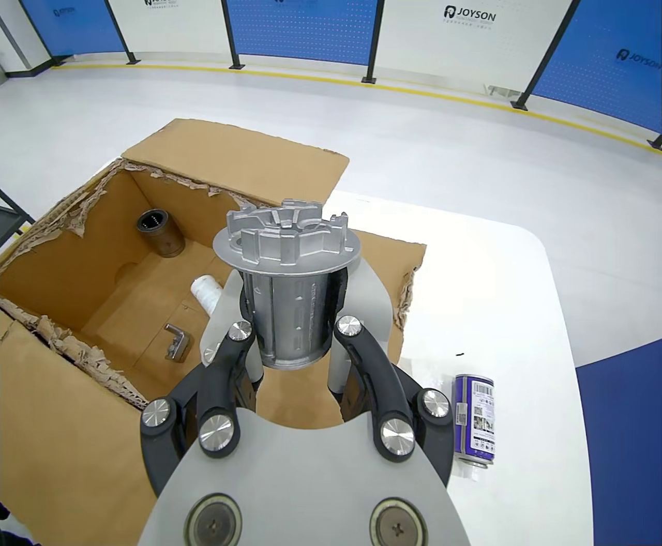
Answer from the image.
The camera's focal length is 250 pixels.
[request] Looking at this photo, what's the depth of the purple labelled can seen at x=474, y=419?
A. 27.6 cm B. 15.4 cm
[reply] A
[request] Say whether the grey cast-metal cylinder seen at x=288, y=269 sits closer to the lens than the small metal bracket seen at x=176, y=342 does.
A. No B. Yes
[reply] B
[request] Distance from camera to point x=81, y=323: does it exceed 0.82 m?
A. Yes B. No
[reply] B
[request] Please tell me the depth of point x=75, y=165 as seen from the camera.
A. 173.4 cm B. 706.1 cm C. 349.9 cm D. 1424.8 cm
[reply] A
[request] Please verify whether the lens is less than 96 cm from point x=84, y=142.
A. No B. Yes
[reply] A
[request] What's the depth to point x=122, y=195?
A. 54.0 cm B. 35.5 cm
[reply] B
